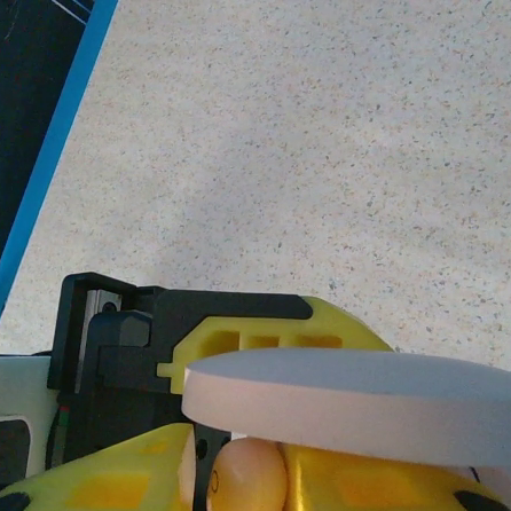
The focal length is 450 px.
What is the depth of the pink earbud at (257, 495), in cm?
8.4
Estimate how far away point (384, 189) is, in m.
0.359
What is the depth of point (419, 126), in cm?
35.2
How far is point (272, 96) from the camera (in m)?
0.440
